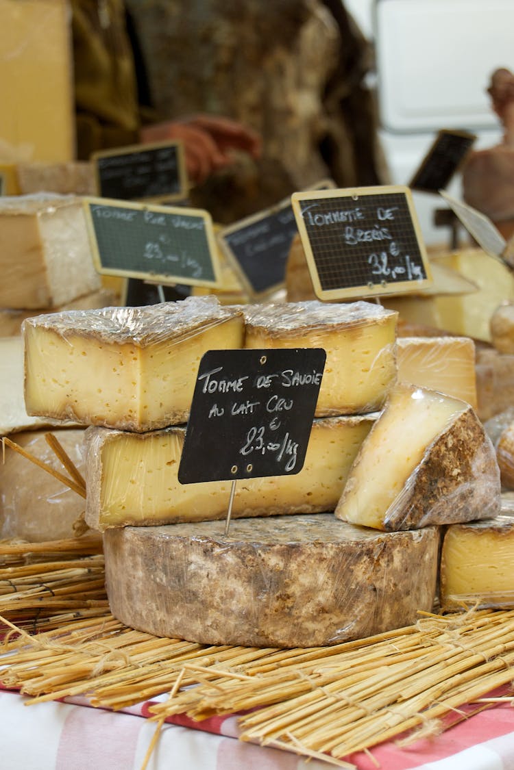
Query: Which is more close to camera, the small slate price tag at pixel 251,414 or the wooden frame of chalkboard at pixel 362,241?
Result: The small slate price tag is nearer the lens.
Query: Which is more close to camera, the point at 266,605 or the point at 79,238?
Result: The point at 266,605 is nearer the lens.
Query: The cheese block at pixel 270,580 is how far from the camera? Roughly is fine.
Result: Its depth is about 83 cm.
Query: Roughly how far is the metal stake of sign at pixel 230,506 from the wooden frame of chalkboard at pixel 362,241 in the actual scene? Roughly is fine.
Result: 27 cm
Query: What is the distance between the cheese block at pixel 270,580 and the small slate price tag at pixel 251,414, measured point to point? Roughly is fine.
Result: About 10 cm apart.
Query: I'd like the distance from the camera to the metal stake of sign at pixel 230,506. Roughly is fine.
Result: Depth: 86 cm.
